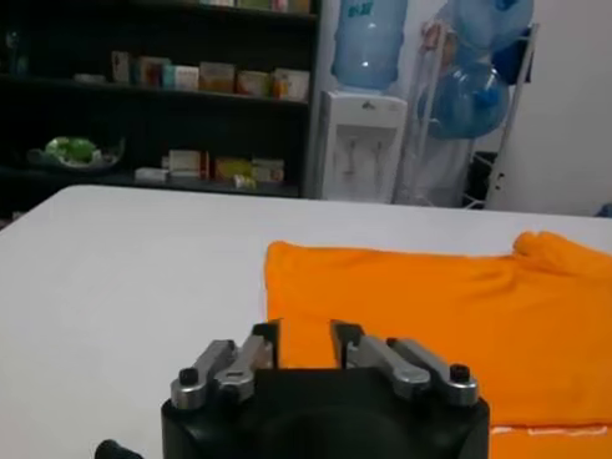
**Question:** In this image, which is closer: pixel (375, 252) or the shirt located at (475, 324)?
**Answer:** shirt located at (475, 324)

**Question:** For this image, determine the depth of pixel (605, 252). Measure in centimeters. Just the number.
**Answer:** 58.3

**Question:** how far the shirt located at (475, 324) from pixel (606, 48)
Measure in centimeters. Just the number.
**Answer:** 212.8

